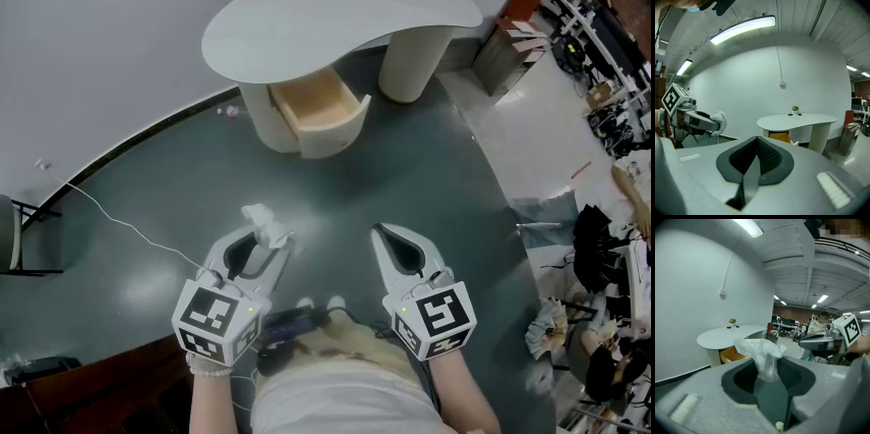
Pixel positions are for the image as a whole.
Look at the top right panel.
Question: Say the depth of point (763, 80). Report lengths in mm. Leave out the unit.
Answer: 1164

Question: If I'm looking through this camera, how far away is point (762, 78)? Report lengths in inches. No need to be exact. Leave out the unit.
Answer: 46

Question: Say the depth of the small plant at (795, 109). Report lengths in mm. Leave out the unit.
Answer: 1053

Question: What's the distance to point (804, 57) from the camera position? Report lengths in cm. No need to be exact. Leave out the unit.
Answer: 94

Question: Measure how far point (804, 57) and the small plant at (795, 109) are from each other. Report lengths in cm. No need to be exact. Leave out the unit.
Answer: 104

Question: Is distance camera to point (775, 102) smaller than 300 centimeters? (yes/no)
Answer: Yes

